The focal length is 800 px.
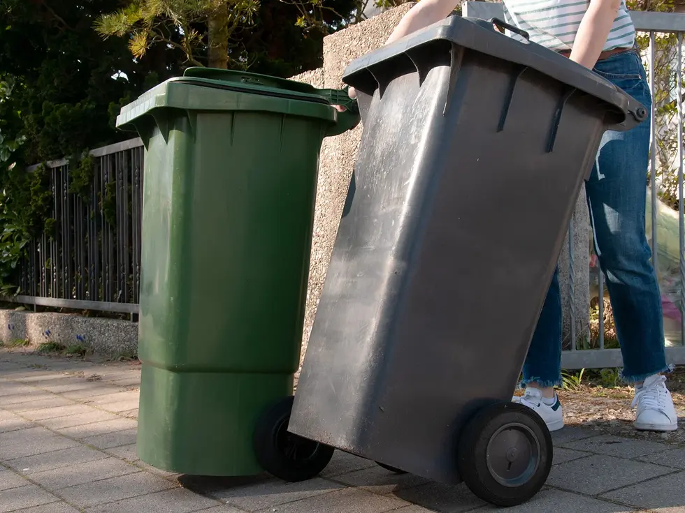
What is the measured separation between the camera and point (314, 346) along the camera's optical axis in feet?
7.95

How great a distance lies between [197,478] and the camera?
2.72 metres

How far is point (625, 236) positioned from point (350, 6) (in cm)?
559

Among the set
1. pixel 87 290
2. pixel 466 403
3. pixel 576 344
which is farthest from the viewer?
pixel 87 290

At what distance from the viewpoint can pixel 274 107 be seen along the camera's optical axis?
2.55 meters

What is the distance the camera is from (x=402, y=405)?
216 centimetres

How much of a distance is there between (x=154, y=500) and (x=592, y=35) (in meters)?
2.07

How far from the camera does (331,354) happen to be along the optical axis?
2.34 m

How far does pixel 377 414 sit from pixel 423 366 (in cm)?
18

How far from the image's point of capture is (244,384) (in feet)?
8.54

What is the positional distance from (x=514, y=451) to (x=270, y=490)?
81cm

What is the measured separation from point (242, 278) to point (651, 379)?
1.61 m

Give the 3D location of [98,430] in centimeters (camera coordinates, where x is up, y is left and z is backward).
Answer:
(-80, 111, -365)

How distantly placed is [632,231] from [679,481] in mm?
927

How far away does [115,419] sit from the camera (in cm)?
391

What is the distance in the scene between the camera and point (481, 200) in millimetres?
2242

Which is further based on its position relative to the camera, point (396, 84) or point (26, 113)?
point (26, 113)

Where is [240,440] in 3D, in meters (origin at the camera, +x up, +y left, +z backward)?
(-0.60, 0.33, -2.58)

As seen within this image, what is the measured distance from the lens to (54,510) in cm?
248

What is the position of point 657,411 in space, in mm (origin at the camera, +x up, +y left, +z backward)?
(-580, -1176, -2979)

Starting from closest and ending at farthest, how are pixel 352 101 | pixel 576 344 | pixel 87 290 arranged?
pixel 352 101, pixel 576 344, pixel 87 290

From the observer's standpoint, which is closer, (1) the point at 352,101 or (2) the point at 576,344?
(1) the point at 352,101

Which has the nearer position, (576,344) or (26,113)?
(576,344)
